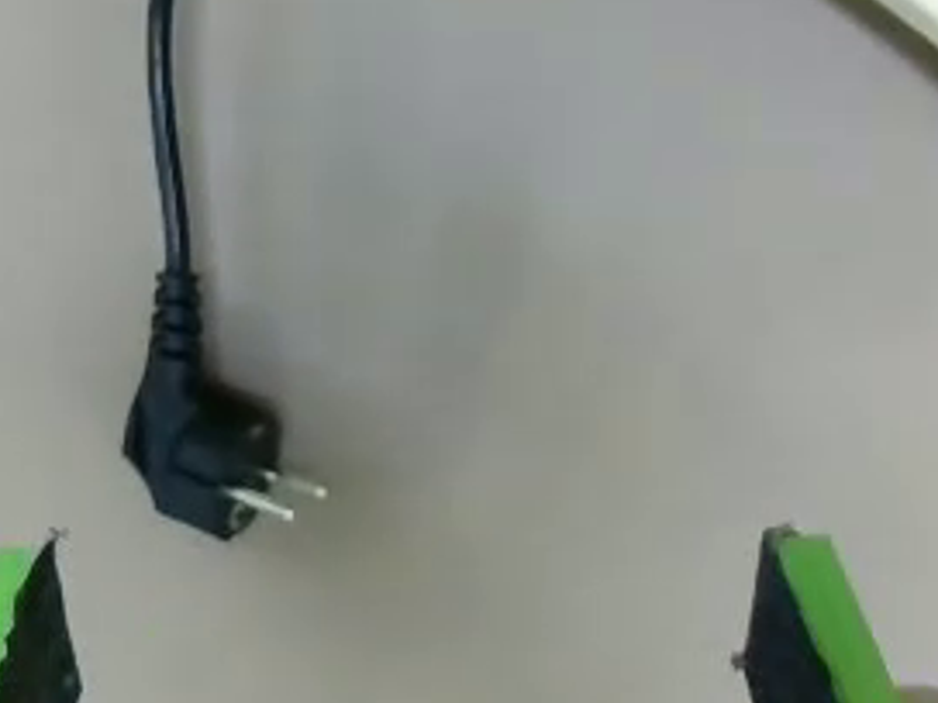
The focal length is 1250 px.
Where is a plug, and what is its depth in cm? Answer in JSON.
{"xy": [205, 439], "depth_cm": 31.3}
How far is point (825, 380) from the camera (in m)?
0.325
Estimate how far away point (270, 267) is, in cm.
34.0
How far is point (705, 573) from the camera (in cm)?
32.7
